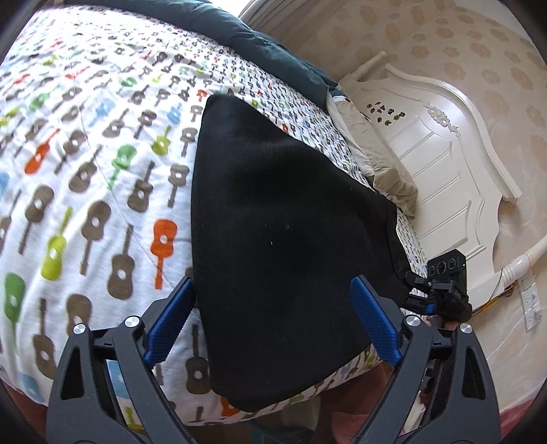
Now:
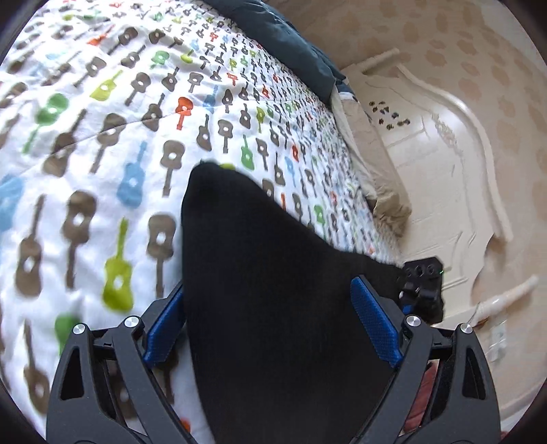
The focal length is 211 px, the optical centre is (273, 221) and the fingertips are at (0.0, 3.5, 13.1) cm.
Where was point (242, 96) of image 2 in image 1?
[241, 93]
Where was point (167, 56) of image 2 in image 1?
[188, 69]
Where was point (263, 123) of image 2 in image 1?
[257, 108]
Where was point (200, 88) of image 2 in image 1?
[211, 86]
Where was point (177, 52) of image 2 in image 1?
[193, 67]
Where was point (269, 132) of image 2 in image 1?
[262, 113]
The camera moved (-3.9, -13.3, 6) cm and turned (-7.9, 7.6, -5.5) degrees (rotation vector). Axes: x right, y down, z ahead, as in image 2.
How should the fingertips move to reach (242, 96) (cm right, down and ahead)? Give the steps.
Match in image 1: (241, 93)
Lens distortion: too large to triangulate
Depth ≈ 24.2 cm
Right of the camera ≈ -4.0 cm
Down from the camera ≈ -16.6 cm
Offset = (right, down, depth) - fingertips = (-4.0, -16.6, 24.2) - (0.0, 3.5, 13.1) = (-4.0, -20.1, 11.1) cm
Would closing now pinch that exact spot? no
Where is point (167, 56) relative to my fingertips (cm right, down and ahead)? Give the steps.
Match in image 1: (188, 69)
Lens distortion: too large to triangulate
Depth ≈ 15.0 cm
Right of the camera ≈ -11.1 cm
Down from the camera ≈ -17.4 cm
Offset = (right, down, depth) - fingertips = (-11.1, -17.4, 15.0) - (0.0, 3.5, 13.1) = (-11.1, -20.9, 1.9) cm
Would closing now pinch that exact spot? no
